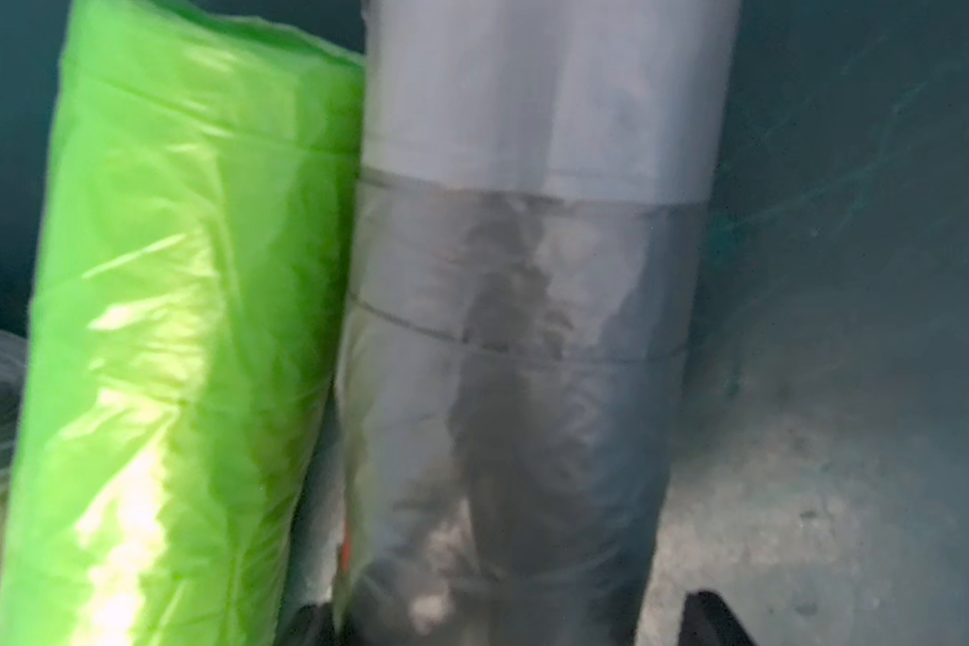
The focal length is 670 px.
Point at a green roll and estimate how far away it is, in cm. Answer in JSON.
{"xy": [195, 234], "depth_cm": 8.2}
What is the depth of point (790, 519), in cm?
11.5
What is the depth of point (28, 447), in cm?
9.4
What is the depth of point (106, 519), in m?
0.090
